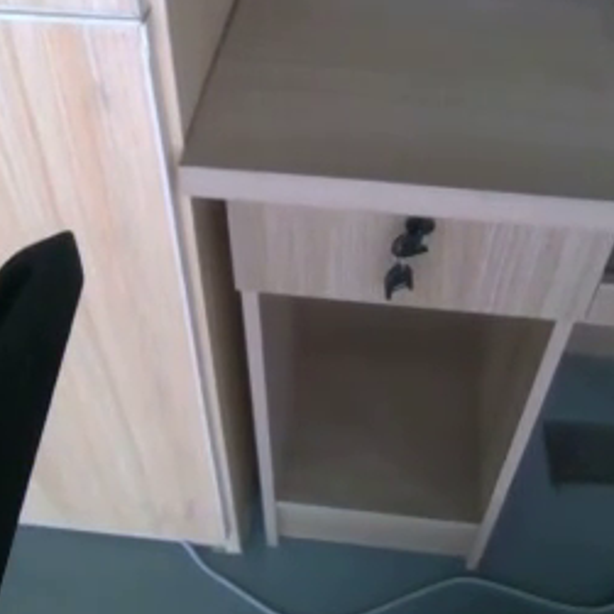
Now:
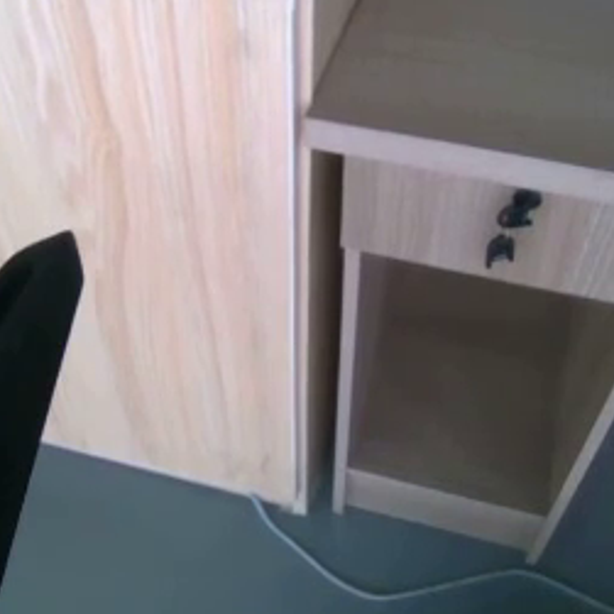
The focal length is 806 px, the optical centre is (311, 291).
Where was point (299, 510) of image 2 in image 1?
[233, 549]
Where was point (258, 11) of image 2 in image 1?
[111, 60]
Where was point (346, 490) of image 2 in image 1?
[278, 523]
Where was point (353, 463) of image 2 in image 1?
[281, 497]
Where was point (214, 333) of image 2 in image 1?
[116, 390]
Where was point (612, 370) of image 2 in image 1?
[526, 378]
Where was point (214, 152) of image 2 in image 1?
[87, 209]
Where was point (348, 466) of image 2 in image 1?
[277, 500]
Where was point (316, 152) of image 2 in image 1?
[196, 200]
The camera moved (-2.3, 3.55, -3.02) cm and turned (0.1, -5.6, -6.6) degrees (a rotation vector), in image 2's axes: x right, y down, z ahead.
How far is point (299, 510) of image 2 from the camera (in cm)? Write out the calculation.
Match in image 1: (233, 549)
Lens distortion: small
Corrected for the turn = (233, 549) rotated by (-0.1, 5.6, 6.6) degrees = (283, 543)
Disparity in y = 543 − 510 = 33 px
Pixels from centre = 543 − 291 = 252 px
Depth = (focal length × move down − pixels from centre × move ahead) ÷ disparity = (806 × 3.55 − 252 × (-3.02)) ÷ 33 = (2861.3 − (-761.04)) ÷ 33 = 3622.34 ÷ 33 = 109.8 cm
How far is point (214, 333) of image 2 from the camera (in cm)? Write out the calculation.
Match in image 1: (116, 390)
Lens distortion: small
Corrected for the turn = (116, 390) rotated by (-0.1, 5.6, 6.6) degrees = (188, 371)
Disparity in y = 371 − 333 = 38 px
Pixels from centre = 371 − 291 = 80 px
Depth = (focal length × move down − pixels from centre × move ahead) ÷ disparity = (806 × 3.55 − 80 × (-3.02)) ÷ 38 = (2861.3 − (-241.6)) ÷ 38 = 3102.9 ÷ 38 = 81.7 cm
